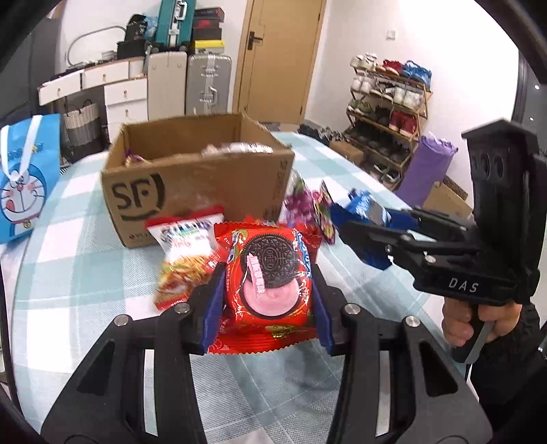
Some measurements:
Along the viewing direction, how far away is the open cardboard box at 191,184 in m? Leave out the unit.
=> 0.209
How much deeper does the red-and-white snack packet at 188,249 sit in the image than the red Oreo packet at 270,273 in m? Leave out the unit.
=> 0.074
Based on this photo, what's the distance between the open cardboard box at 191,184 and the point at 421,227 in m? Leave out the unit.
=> 0.233
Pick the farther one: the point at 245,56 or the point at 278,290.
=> point at 245,56
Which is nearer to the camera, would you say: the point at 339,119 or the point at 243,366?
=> point at 243,366
